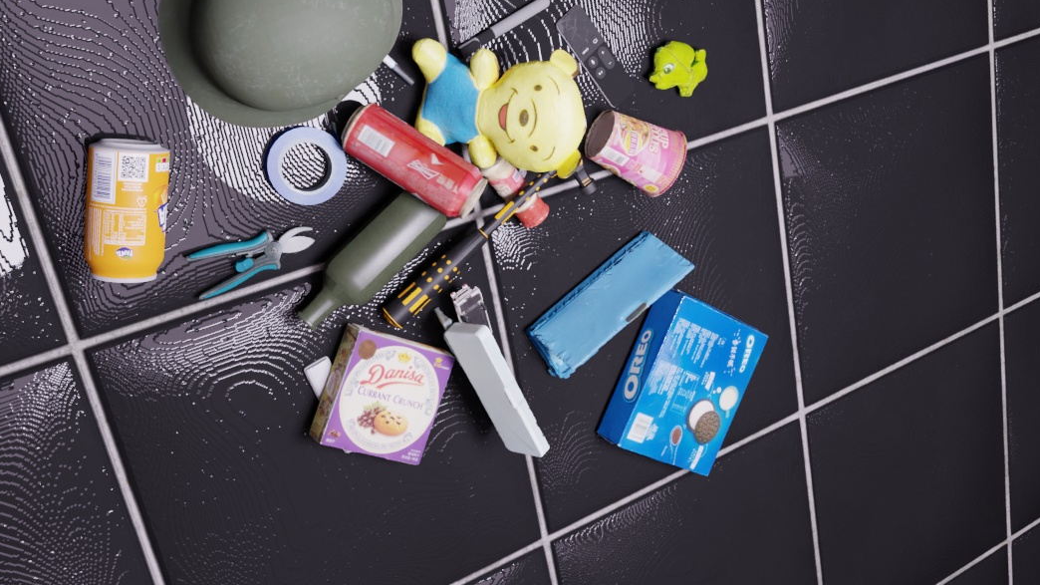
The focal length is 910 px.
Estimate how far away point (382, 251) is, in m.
1.054
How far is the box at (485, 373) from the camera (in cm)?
115.4
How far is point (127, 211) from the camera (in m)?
0.916
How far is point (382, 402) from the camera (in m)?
1.117
